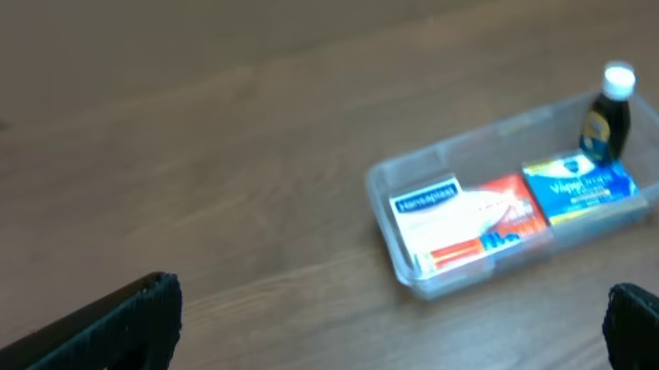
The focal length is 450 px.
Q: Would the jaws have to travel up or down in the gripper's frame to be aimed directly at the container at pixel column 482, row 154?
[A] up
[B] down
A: B
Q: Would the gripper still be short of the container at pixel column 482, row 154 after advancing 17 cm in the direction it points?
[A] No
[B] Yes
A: B
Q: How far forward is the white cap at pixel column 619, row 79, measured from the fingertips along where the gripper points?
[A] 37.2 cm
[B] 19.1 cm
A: A
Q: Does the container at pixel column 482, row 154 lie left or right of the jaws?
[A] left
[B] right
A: B
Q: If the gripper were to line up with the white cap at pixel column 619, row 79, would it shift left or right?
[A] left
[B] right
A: B
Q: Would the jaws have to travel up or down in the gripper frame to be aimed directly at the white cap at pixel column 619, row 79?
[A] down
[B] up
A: A
